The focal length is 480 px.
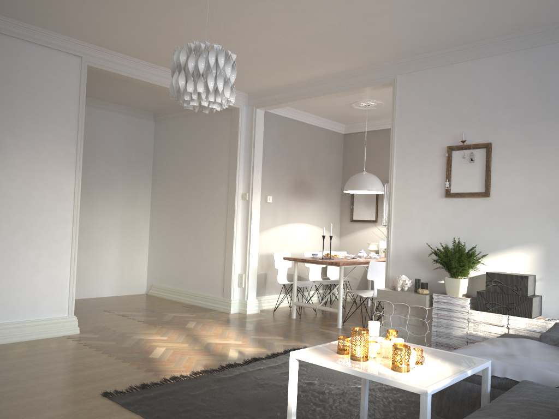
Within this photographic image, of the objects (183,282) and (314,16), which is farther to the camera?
(183,282)

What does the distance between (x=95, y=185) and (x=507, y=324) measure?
5.52 meters

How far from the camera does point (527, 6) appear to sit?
3514 millimetres

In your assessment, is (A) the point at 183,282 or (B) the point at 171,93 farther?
(A) the point at 183,282

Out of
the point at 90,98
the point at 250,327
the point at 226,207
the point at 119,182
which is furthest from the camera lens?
the point at 119,182

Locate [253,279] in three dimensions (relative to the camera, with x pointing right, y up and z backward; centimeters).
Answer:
(-33, -80, -620)

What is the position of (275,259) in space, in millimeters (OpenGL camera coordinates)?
(-53, -551, -6221)

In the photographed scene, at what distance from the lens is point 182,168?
22.9 ft

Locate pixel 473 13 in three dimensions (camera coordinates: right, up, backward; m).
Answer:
(1.46, 1.54, -3.65)

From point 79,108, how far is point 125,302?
293cm

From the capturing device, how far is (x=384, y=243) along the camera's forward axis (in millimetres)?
7107

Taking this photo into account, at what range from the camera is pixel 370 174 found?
6.26 metres

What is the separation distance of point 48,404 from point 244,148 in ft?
13.2

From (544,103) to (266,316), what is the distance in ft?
12.4

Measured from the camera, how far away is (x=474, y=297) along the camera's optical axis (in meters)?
4.09

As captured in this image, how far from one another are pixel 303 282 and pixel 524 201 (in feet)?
9.66

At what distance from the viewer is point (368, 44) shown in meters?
4.35

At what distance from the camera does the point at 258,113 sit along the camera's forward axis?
6.21 metres

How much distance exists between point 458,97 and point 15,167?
4.00m

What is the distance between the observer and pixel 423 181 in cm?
457

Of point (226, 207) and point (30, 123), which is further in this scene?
point (226, 207)

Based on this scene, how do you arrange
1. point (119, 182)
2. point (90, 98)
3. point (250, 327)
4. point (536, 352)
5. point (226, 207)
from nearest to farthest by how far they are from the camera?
point (536, 352)
point (250, 327)
point (226, 207)
point (90, 98)
point (119, 182)

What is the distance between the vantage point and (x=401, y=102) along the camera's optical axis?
477 cm
